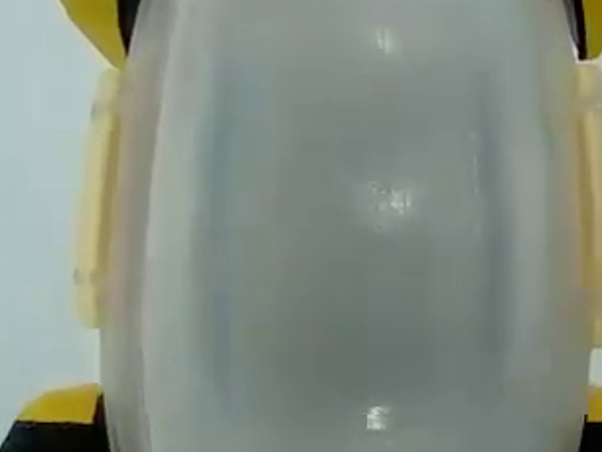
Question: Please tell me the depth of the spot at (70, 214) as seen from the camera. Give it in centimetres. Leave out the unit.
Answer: 18.3

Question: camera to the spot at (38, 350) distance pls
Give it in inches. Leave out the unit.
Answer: 7.2

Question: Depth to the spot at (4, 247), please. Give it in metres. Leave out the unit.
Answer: 0.194

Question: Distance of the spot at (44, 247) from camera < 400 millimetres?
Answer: yep

